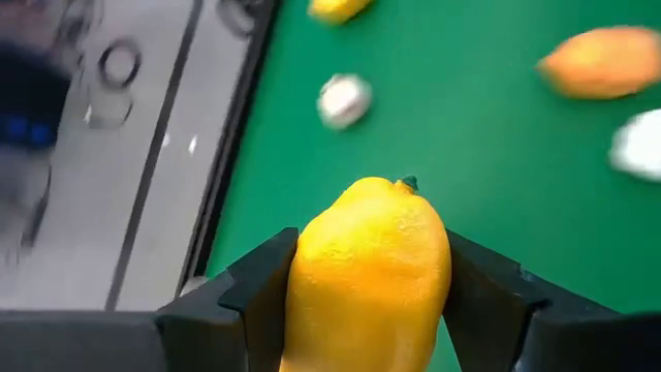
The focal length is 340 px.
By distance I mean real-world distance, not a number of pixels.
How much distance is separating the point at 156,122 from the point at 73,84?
0.768 m

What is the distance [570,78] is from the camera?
0.278 m

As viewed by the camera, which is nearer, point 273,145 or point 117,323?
point 117,323

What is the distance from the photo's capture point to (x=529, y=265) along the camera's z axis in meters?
0.293

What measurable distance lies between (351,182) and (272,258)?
283 mm

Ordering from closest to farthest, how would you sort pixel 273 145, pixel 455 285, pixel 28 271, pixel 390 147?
pixel 455 285 → pixel 390 147 → pixel 273 145 → pixel 28 271

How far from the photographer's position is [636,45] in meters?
0.248

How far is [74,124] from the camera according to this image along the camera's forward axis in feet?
6.051

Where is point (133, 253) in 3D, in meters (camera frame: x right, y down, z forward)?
(-0.942, 0.302, 1.569)

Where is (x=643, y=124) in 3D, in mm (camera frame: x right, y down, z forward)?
(239, -50, 255)

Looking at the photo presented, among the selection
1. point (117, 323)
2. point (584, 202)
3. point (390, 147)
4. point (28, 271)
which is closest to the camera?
point (117, 323)

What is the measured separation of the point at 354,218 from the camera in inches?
3.35

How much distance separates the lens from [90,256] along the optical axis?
1656 millimetres

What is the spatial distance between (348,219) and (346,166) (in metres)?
0.283

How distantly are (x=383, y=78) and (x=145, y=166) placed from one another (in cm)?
158.3

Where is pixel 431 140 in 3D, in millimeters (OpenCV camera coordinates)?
(99, -50, 337)

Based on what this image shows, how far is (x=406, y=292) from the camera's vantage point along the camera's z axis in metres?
0.081

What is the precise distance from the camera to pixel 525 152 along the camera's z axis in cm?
30.6

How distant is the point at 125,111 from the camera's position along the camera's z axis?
172.8 centimetres

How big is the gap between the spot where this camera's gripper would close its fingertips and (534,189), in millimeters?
256

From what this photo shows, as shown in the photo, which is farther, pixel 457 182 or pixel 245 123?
pixel 245 123

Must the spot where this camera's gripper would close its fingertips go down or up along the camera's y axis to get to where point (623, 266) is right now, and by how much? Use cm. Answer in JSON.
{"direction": "down", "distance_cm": 4.3}

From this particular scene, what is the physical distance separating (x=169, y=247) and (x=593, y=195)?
61.31 inches

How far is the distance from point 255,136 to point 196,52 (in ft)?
4.718

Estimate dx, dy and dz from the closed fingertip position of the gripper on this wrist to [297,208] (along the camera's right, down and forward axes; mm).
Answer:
(-50, 2, 271)

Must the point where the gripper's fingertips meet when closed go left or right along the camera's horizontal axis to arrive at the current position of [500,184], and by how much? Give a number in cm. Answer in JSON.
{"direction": "right", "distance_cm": 14.5}

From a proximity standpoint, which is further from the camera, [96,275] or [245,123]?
[96,275]
